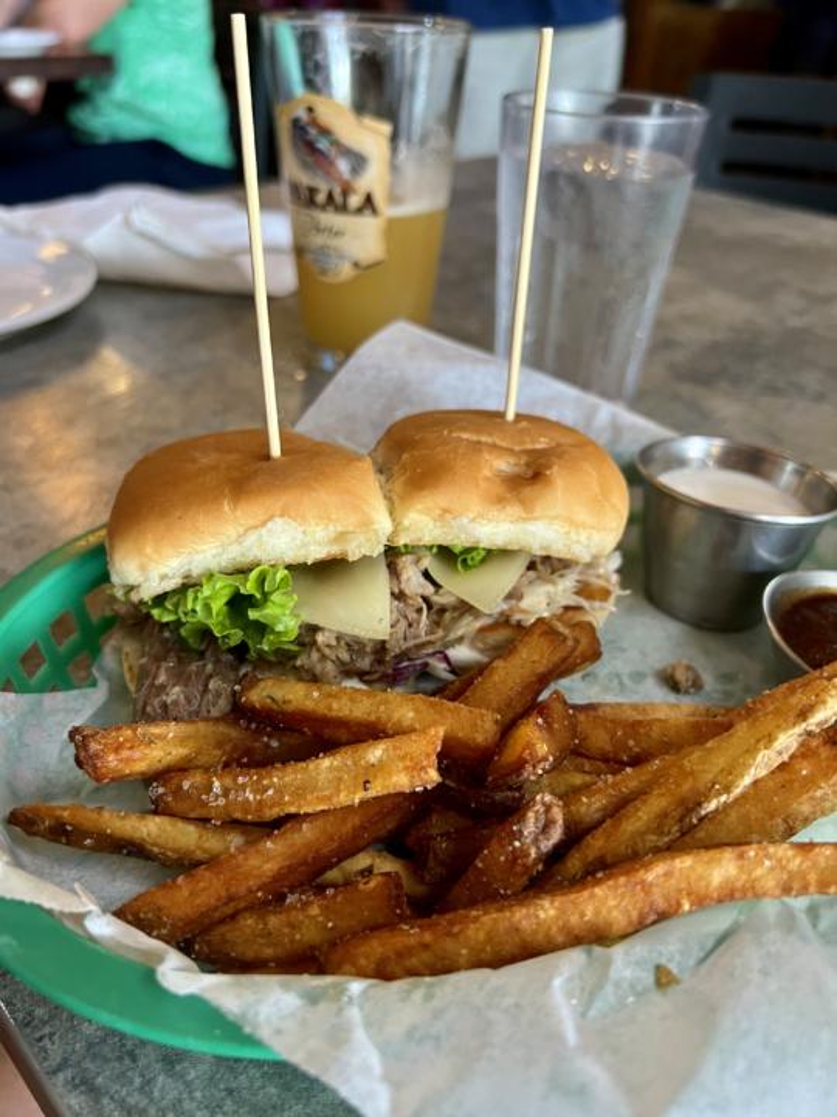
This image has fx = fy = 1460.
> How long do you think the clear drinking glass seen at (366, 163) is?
It's about 127 millimetres long.
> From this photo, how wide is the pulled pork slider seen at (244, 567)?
My estimate is 73 millimetres.
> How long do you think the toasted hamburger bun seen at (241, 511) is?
Estimated 73 millimetres.
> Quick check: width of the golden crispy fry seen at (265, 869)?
It's about 12 millimetres across.
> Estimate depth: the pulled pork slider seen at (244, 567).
Close to 384 millimetres.
